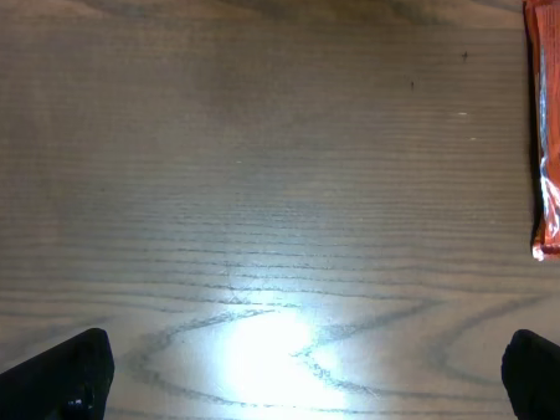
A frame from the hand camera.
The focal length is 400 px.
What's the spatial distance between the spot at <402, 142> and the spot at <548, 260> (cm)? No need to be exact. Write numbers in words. Fourteen centimetres.
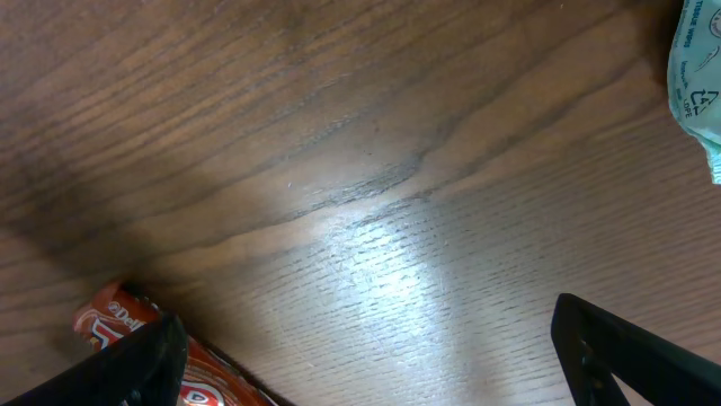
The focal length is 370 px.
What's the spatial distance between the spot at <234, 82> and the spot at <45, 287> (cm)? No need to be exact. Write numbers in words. Eighteen centimetres.
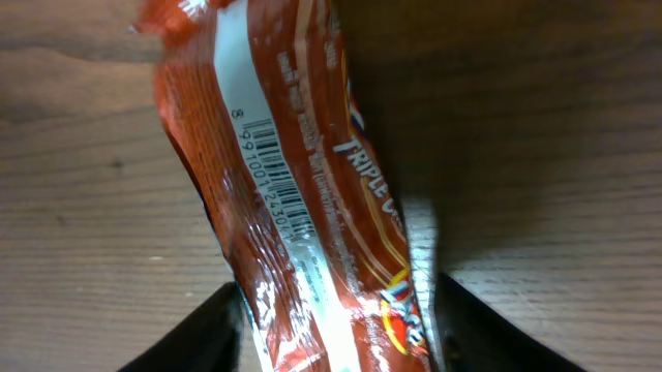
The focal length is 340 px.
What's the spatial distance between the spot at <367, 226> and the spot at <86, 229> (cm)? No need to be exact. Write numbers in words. Eleven centimetres.
